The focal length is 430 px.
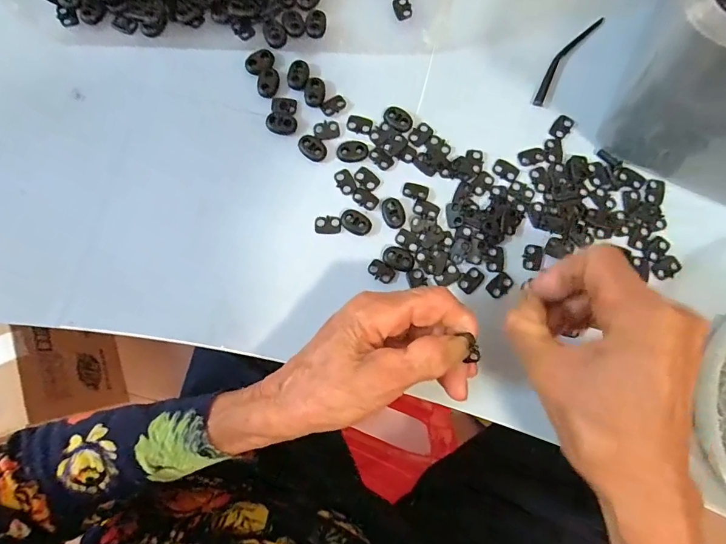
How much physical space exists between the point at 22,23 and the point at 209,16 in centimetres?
12.6

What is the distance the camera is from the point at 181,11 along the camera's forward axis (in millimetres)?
306

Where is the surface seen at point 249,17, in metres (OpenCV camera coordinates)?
(-0.082, -0.184, 0.311)

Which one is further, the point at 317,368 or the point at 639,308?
the point at 317,368

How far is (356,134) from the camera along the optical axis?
0.31 metres

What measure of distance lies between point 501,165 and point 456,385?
160 millimetres

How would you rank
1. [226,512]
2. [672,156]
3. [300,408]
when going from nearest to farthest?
[300,408] < [672,156] < [226,512]

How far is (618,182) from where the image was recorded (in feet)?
0.98

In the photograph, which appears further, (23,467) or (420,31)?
(420,31)

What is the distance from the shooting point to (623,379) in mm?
189

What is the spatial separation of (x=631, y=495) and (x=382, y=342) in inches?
5.15

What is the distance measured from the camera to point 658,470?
0.18 meters

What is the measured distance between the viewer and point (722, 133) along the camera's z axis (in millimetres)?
292

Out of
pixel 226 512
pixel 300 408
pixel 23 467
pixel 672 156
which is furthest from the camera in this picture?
pixel 226 512

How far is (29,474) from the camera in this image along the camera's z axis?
0.26 meters

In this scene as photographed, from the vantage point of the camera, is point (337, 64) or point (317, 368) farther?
point (337, 64)

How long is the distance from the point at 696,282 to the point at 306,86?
299 millimetres

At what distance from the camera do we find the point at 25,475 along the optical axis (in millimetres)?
256

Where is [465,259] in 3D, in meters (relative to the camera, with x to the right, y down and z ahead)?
(0.071, -0.009, 0.294)

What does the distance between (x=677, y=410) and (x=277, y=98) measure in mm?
301

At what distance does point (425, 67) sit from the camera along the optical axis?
12.45 inches

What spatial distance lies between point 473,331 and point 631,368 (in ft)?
0.25

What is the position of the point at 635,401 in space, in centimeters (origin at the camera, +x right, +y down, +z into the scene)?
(11.9, 5.6, 18.6)
